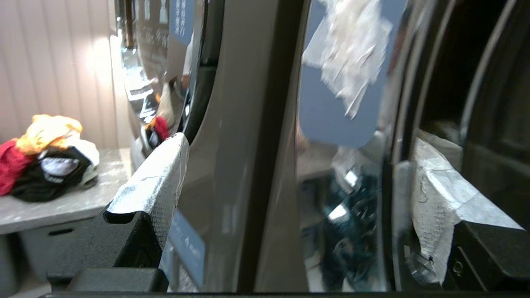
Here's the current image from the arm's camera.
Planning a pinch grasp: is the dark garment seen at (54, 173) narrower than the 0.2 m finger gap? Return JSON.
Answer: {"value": true}
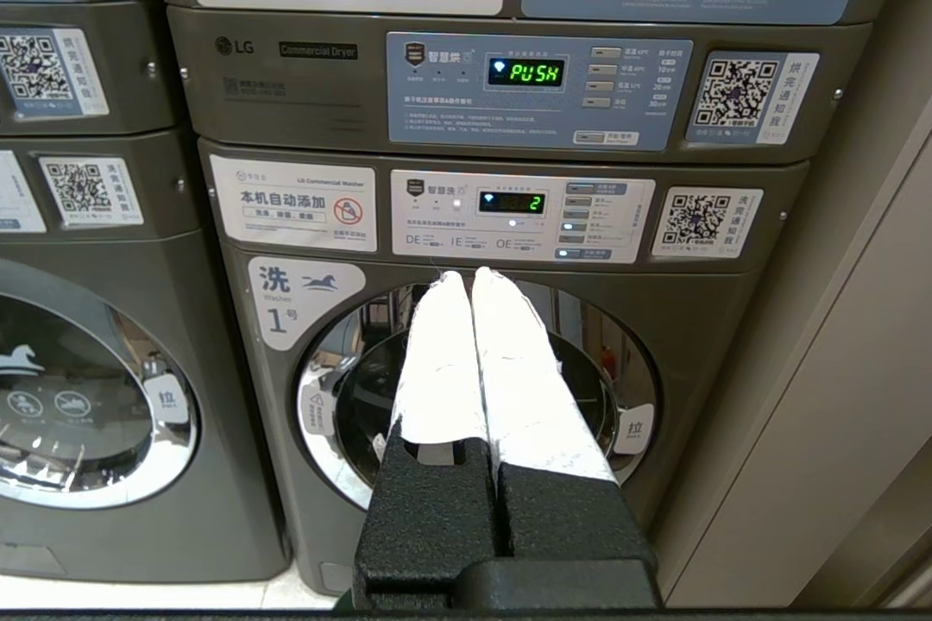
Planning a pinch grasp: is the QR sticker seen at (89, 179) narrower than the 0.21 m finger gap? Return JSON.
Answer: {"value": true}
